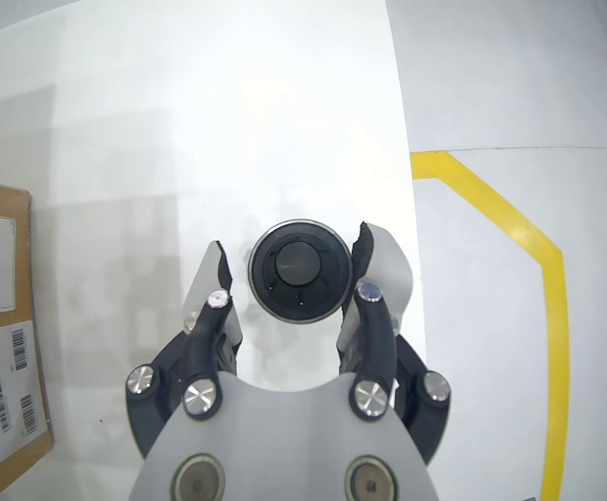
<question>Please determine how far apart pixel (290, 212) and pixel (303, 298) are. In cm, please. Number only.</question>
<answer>8.5</answer>
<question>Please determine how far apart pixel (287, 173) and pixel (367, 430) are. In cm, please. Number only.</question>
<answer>16.3</answer>
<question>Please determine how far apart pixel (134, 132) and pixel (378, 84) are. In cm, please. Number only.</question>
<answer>20.5</answer>
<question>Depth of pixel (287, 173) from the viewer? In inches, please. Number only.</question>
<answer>7.0</answer>
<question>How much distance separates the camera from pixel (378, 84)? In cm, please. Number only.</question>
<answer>17.7</answer>
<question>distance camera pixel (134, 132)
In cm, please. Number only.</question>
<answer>18.2</answer>
